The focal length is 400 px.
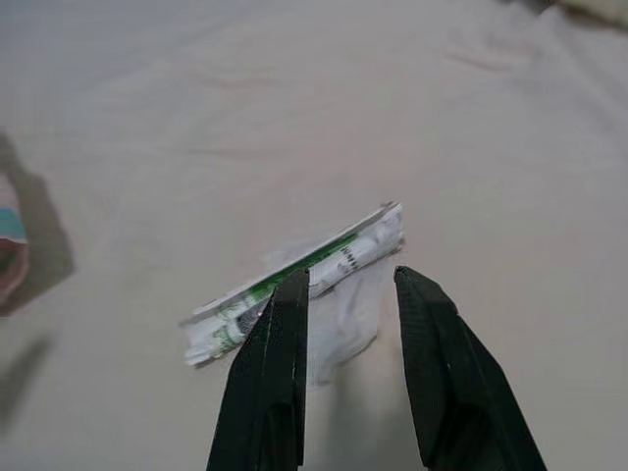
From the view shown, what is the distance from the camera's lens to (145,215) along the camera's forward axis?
312 millimetres

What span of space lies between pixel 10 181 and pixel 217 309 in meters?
0.301

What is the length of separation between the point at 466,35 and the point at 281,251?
0.273 meters

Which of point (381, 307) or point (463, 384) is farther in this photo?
point (381, 307)

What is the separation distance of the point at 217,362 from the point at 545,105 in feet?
0.924

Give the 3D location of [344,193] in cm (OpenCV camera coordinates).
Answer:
(2.0, -2.6, 27.6)

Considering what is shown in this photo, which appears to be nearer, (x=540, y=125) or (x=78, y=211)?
(x=540, y=125)

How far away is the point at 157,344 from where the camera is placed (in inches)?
9.32

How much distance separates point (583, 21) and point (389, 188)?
237mm

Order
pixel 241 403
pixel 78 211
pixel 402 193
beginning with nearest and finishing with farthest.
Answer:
pixel 241 403 → pixel 402 193 → pixel 78 211

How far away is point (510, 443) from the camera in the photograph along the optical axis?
2.41 inches

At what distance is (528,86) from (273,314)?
305 millimetres

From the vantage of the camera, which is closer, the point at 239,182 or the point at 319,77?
the point at 239,182

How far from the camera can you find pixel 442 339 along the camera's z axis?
79mm

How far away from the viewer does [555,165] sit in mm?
249

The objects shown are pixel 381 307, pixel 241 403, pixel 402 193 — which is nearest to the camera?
pixel 241 403

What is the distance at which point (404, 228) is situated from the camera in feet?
0.800

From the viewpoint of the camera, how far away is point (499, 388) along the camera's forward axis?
0.070m

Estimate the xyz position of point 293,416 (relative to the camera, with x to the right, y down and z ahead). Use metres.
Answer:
(-0.004, 0.032, 0.069)

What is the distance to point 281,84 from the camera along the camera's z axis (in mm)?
390

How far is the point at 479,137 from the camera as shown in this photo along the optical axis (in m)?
0.280

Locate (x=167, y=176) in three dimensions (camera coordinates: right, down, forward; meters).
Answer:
(-0.126, -0.047, 0.337)

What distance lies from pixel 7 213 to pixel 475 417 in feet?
1.062
